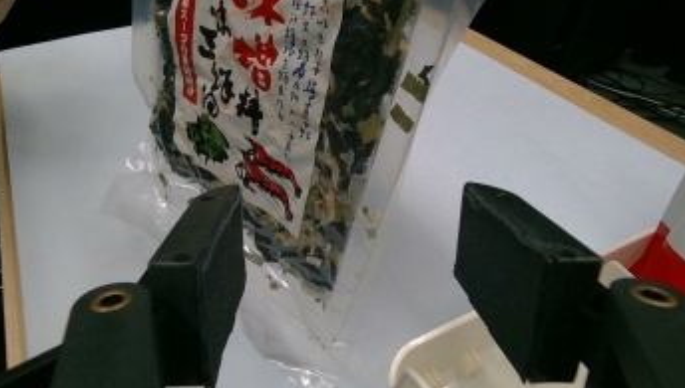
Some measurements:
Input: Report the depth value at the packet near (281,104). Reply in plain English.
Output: Somewhere near 7.8 inches.
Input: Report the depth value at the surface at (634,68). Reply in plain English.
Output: Somewhere near 76.2 inches.
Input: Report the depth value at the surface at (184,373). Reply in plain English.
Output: Somewhere near 2.8 inches.
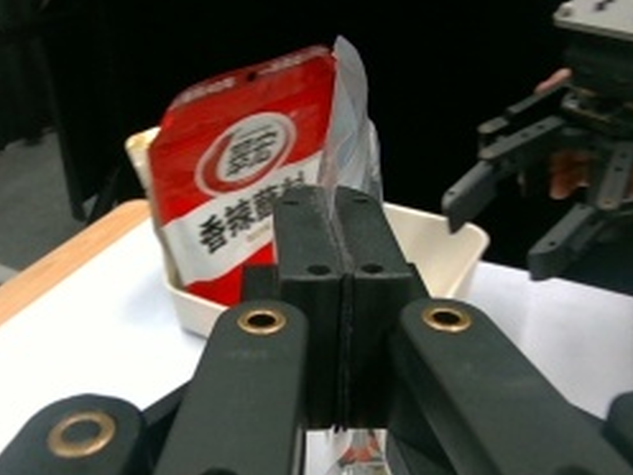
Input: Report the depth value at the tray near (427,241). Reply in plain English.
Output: Somewhere near 18.1 inches.
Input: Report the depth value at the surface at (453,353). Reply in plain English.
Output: Somewhere near 2.8 inches.
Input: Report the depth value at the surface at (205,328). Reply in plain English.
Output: Somewhere near 17.4 inches.
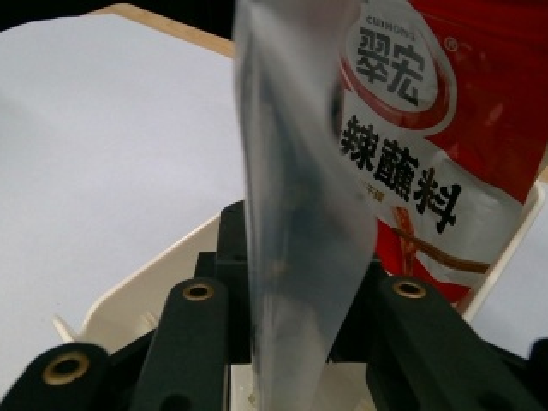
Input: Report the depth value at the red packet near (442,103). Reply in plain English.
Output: Somewhere near 5.9 inches.
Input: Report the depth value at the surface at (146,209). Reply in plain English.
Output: Somewhere near 12.0 inches.
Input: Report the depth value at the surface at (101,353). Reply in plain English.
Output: Somewhere near 2.3 inches.
